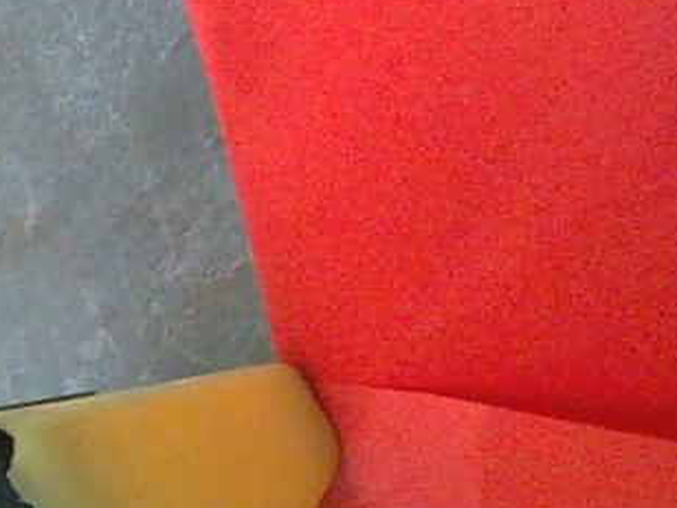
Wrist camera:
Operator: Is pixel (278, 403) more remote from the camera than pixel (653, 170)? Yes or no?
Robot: Yes.
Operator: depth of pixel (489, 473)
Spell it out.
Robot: Nine centimetres.
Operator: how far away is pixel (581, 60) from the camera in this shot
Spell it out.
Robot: Seven centimetres.
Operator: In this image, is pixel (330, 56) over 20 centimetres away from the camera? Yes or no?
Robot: No.
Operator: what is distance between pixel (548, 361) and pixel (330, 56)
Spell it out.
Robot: Four centimetres.
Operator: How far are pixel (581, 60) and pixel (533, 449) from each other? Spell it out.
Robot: Four centimetres.
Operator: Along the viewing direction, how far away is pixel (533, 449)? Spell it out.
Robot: Eight centimetres.
